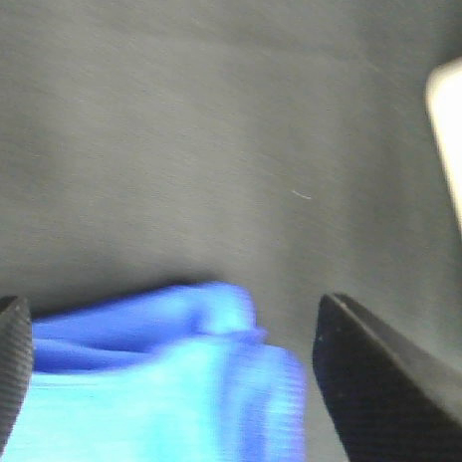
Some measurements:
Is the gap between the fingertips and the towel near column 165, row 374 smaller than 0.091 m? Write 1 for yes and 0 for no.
0
